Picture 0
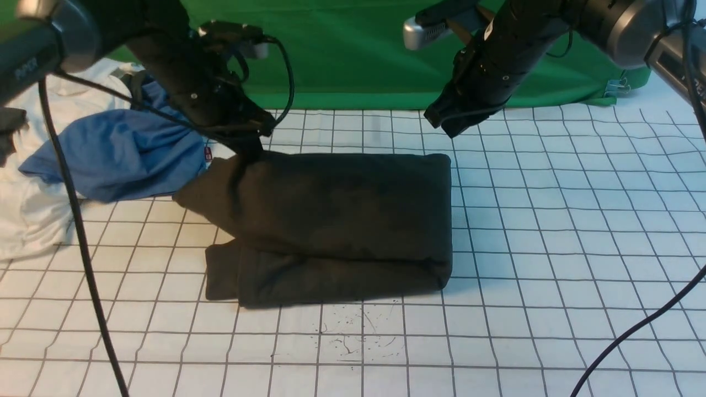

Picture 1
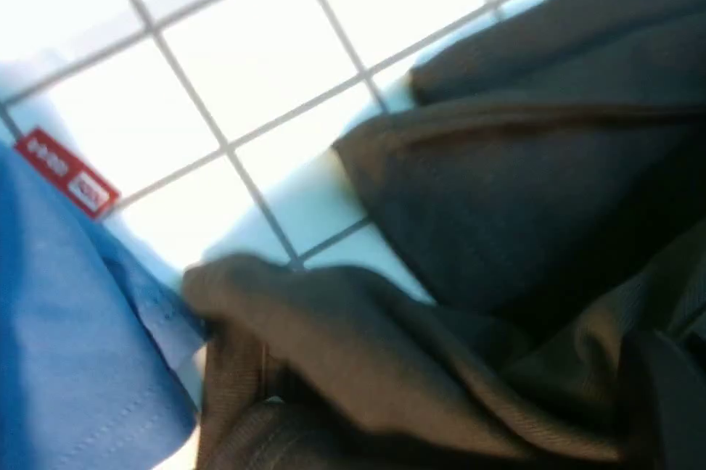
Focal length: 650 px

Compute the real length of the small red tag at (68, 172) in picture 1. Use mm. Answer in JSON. {"answer_mm": 30}
